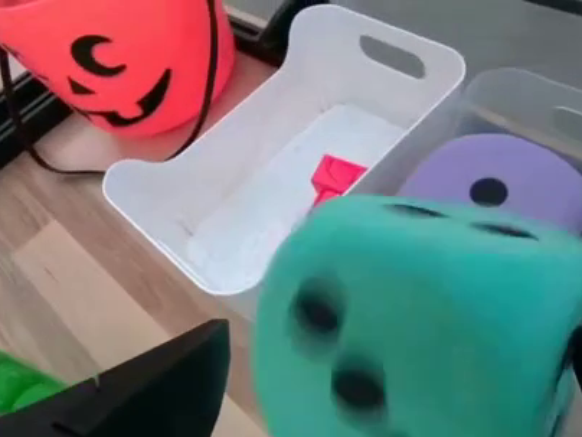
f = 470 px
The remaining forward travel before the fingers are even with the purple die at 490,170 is 0.123 m.
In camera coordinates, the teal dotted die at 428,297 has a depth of 0.094 m.
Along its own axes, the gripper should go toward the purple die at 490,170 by 0.049 m to the right and 0.019 m up.
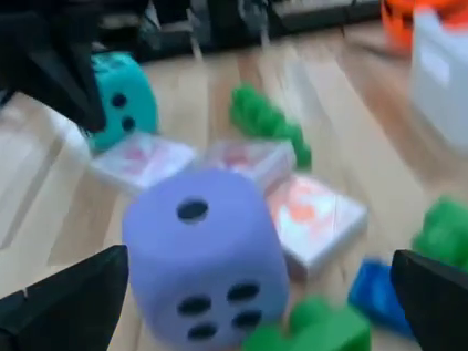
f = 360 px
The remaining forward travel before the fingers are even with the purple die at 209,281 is 0.051 m.
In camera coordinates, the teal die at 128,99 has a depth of 0.372 m.
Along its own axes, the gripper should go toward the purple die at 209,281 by 0.020 m to the left and 0.040 m down.
